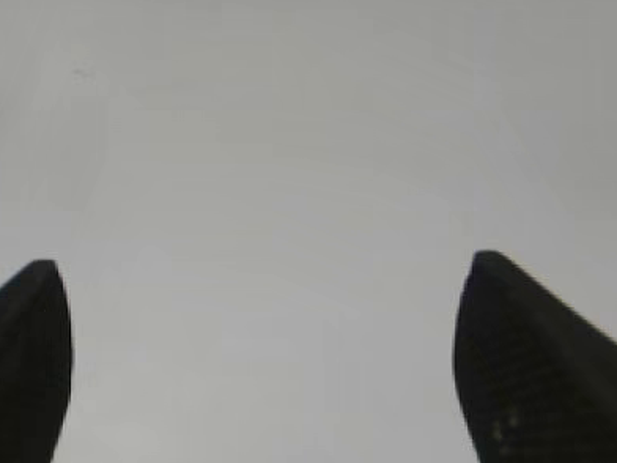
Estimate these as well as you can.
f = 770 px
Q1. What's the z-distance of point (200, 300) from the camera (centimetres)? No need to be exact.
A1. 36 centimetres

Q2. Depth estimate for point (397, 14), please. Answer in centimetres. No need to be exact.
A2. 47 centimetres

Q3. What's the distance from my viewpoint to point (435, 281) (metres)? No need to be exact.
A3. 0.37 metres

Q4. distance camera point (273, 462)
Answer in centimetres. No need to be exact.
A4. 32 centimetres

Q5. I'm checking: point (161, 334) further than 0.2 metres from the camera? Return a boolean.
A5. True

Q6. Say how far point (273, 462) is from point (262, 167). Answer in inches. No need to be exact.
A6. 6 inches

